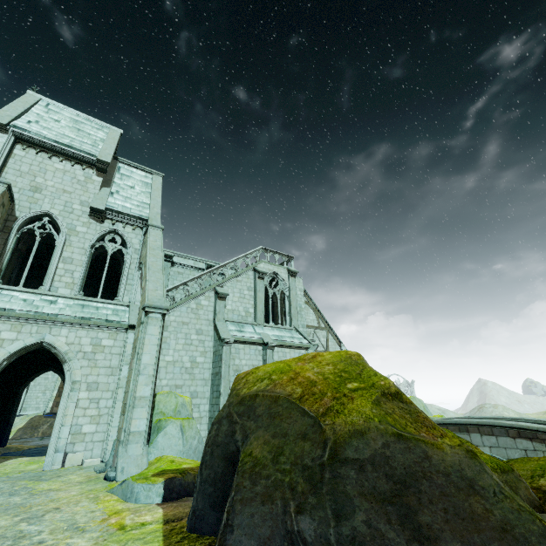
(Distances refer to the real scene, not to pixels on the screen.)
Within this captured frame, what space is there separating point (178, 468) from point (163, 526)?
2.81m

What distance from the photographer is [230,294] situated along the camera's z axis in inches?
787

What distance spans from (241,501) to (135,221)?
1649 cm

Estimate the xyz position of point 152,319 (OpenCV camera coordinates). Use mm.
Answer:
(-4781, 1861, 11007)

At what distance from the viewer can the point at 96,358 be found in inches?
513

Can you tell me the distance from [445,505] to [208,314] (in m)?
16.4

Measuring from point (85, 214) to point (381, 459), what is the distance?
17.9m

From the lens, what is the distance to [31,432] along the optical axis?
25.3m

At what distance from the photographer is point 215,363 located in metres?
16.9

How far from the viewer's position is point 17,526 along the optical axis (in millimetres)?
5600

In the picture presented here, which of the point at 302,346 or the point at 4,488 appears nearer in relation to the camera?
the point at 4,488

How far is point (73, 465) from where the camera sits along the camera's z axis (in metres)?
11.3

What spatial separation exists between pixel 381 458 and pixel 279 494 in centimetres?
151

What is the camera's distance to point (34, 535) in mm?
5161

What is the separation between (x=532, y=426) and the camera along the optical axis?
13201 millimetres

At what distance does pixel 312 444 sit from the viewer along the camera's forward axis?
4.25 m

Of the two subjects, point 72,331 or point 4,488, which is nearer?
point 4,488

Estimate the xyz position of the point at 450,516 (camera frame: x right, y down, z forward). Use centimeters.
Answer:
(211, 291, 333)

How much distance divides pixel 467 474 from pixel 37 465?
16.3 m

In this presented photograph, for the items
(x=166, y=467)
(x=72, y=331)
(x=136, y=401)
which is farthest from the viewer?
(x=72, y=331)

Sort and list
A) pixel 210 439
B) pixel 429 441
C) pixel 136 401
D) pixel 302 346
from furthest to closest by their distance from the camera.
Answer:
pixel 302 346 → pixel 136 401 → pixel 210 439 → pixel 429 441

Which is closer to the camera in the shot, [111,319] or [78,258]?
[111,319]

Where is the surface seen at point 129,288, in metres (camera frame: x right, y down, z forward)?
(-8.08, 0.88, 15.66)
